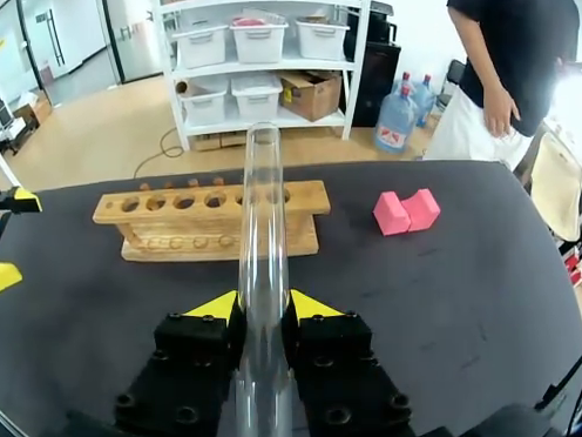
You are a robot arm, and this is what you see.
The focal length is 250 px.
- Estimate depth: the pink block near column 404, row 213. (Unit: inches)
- 11.3 inches
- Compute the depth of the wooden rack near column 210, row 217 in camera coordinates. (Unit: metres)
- 0.212 metres
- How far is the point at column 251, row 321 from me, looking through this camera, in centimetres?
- 9.6 centimetres
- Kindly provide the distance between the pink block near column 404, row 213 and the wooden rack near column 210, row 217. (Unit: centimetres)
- 22.6 centimetres
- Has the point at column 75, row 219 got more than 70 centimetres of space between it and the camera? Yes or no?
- no
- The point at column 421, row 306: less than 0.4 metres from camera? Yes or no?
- yes
